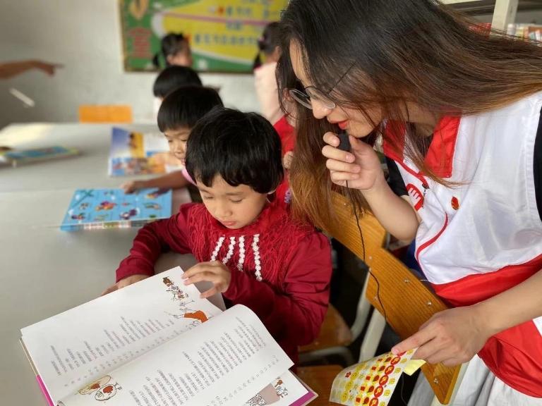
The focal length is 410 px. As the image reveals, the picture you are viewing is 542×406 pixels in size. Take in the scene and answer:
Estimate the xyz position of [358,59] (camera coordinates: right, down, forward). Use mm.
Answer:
(119, -196, 562)

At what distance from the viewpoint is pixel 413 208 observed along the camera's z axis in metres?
0.89

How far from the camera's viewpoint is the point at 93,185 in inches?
53.4

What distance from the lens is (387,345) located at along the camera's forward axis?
1.55 metres

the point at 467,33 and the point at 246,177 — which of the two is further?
the point at 246,177

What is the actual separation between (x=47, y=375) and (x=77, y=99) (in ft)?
9.97

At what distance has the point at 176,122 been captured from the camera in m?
1.17

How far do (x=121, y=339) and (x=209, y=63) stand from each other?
3.04 m

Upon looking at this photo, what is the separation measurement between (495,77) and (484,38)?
7 centimetres

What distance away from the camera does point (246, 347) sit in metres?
0.57

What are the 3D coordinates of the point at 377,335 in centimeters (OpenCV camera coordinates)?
(25, 31, 97)

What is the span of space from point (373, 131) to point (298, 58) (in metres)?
0.24

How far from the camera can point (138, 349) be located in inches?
23.2

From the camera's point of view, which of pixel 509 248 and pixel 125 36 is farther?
pixel 125 36

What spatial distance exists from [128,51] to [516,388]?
3199 millimetres

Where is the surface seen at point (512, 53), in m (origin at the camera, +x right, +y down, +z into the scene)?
(0.35, -0.22, 0.60)

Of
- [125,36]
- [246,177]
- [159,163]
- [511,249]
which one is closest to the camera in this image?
[511,249]

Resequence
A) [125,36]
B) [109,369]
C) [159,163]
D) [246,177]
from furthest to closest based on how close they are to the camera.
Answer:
[125,36] > [159,163] > [246,177] > [109,369]

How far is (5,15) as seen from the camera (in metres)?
2.79

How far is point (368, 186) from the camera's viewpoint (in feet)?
2.71

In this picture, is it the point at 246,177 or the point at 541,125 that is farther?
the point at 246,177

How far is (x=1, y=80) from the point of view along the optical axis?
9.59 ft

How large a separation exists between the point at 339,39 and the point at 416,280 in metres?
0.43
